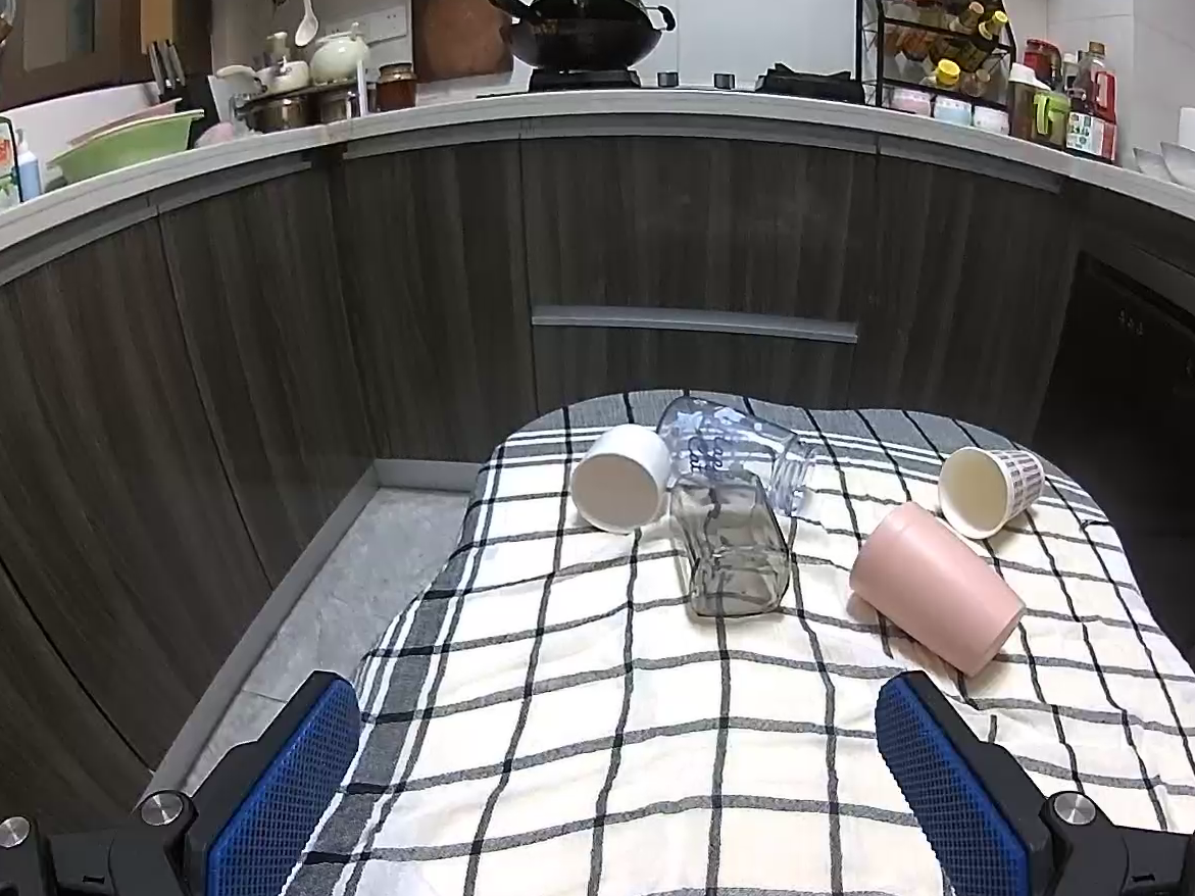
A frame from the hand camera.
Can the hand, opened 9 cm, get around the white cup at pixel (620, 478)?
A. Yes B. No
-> A.
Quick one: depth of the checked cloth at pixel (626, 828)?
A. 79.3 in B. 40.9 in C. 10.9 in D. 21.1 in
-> C.
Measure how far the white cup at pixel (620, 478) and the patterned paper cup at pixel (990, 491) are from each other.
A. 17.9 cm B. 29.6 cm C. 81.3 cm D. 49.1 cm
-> B.
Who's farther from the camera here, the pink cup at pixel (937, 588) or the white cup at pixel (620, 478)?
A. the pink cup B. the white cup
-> B.
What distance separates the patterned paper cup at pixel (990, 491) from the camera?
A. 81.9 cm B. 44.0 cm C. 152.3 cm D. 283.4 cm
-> B.
